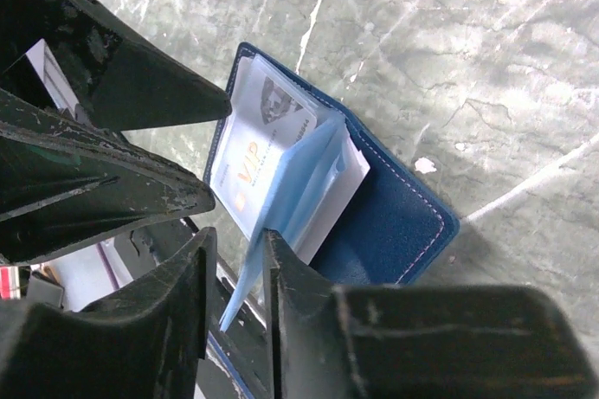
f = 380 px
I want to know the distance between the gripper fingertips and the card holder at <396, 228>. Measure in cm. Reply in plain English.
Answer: roughly 6.8 cm
